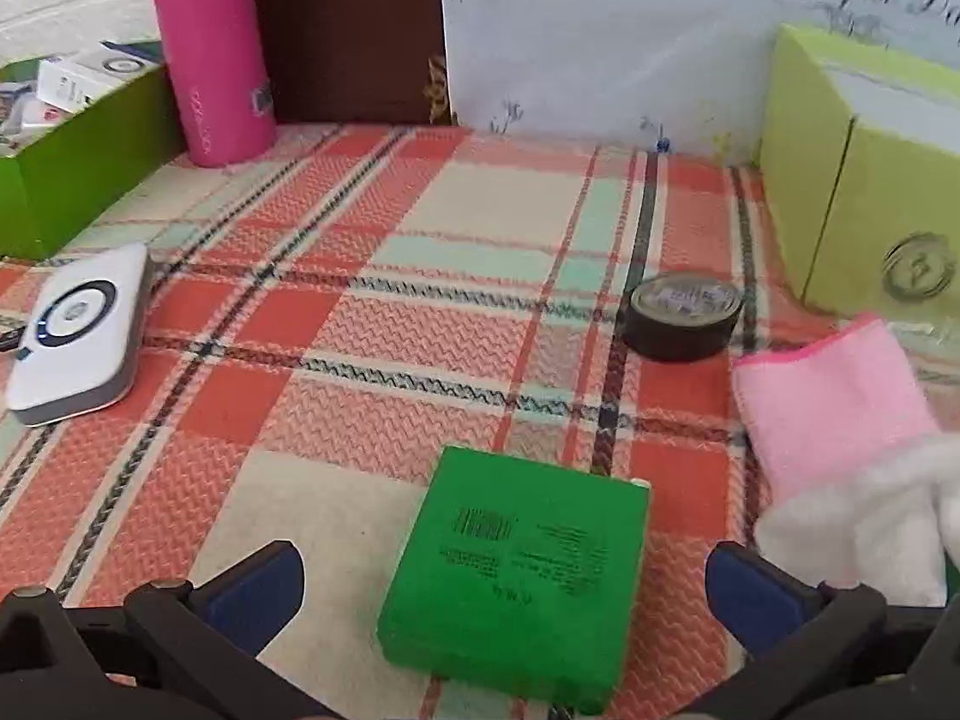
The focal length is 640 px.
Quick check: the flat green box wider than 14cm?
no
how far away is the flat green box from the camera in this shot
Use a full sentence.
The flat green box appears at a camera distance of 15.3cm.
